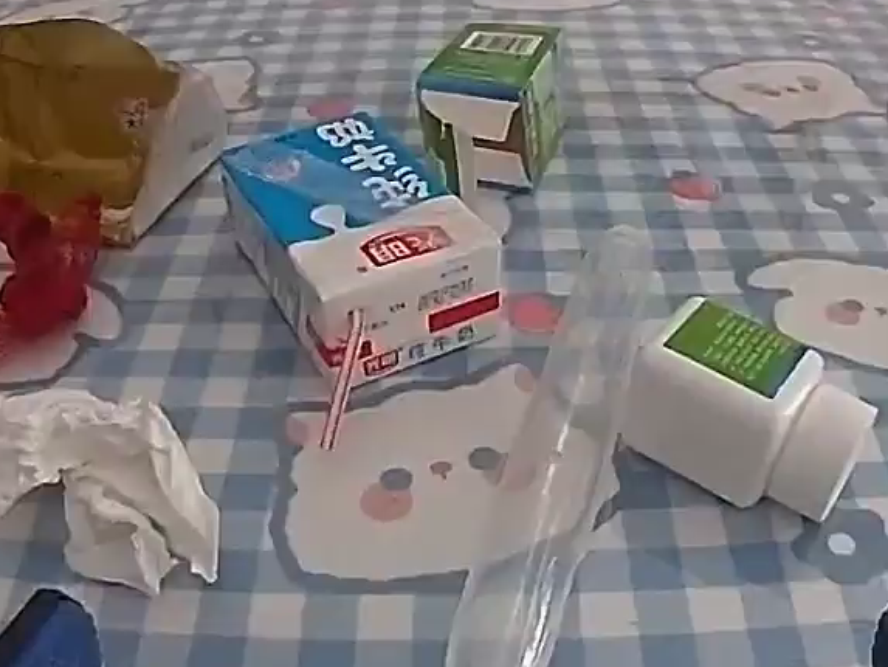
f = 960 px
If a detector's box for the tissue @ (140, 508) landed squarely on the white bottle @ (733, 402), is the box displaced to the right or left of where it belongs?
right
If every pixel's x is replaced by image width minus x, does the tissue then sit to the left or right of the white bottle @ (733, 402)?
right
